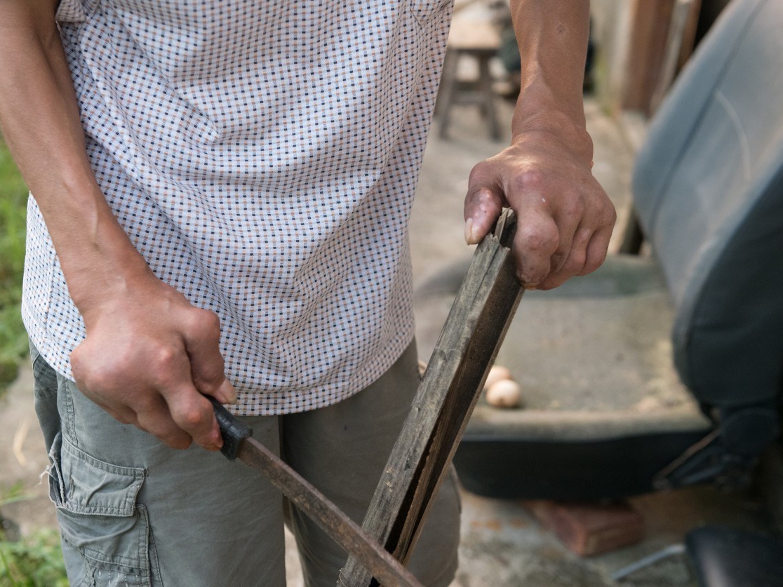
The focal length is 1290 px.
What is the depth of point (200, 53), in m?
1.11
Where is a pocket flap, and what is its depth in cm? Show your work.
Position in the image: (97, 484)
Edge pixels: (61, 472), (137, 497)
Size in the image = √((137 − 61)² + (497 − 472)²) = 80 px
True size ≈ 7.6 cm
Distance from the camera = focal length × true size / size in the image = 1290 × 7.6 / 80 = 122.5 cm
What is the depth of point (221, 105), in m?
1.14
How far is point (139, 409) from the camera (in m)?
1.07
